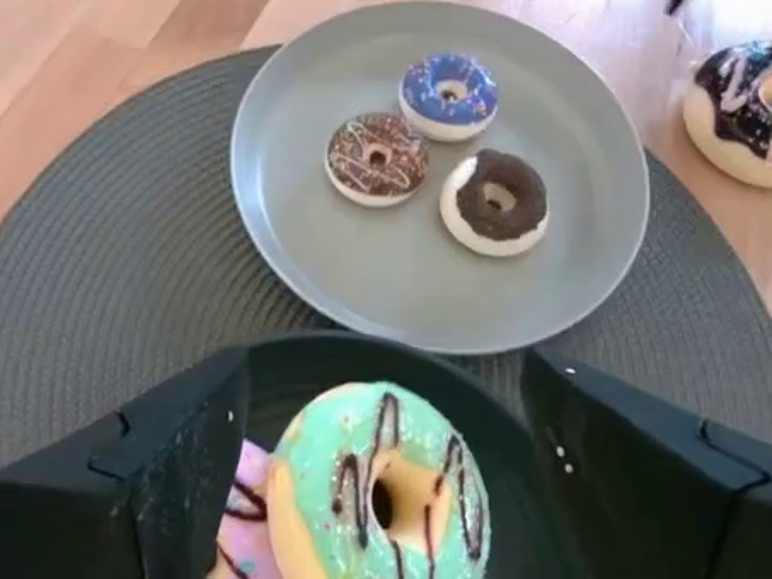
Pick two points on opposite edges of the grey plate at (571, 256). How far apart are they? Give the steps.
Real span: about 19.9 cm
Opposite edges: (235, 118), (645, 233)
Apparent span = sqrt((645 - 235)^2 + (233 - 118)^2) = 426 px
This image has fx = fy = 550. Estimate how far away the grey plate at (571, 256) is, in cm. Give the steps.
Distance = focal length * real span / apparent span = 550 * 19.9 / 426 = 25.7 cm
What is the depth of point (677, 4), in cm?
33.3
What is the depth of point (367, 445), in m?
0.177
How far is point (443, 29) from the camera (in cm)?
30.1
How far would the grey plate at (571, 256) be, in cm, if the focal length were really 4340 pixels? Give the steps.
Distance = focal length * real span / apparent span = 4340 * 19.9 / 426 = 202.7 cm
